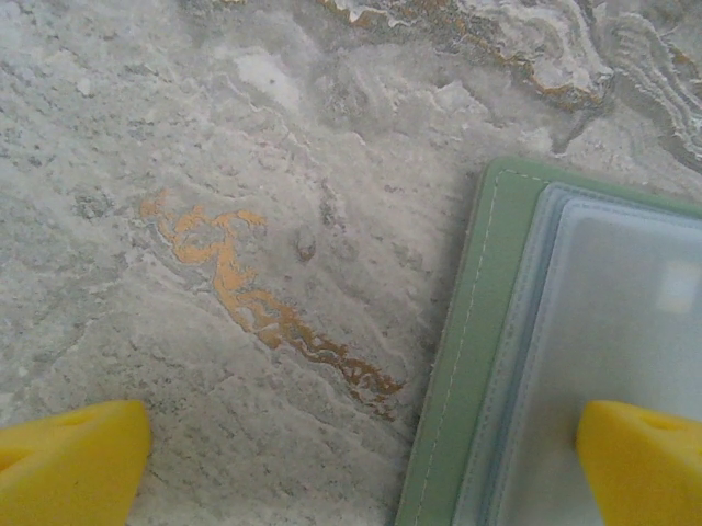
Q: camera to pixel x=170, y=69 distance pls
Reply in plain English.
A: From the lens, pixel x=170, y=69 is about 0.095 meters away.
Q: What depth would a depth sensor at the camera report for pixel x=346, y=427? Reply in plain English.
A: The picture puts pixel x=346, y=427 at a depth of 0.099 meters.
Q: Can you tell how far pixel x=154, y=82 is from the camera? Reply in plain English.
A: Pixel x=154, y=82 lies at roughly 0.094 meters from the camera.
Q: Work out how far pixel x=676, y=19 is from the camera's viewpoint. Reply in plain English.
A: In camera coordinates, pixel x=676, y=19 has a depth of 0.101 meters.
Q: Distance of pixel x=206, y=105 from camera < 0.06 meters?
A: no
Q: Report the point-to-point distance between pixel x=170, y=69 and pixel x=676, y=19. Reply in plain English.
A: The 3D distance between pixel x=170, y=69 and pixel x=676, y=19 comes to 0.118 meters.
Q: Depth reading at pixel x=644, y=76? Reply in plain English.
A: Pixel x=644, y=76 sits 0.101 meters from the camera.
Q: Depth to pixel x=547, y=229, please. Reply in plain English.
A: The depth of pixel x=547, y=229 is 0.096 meters.
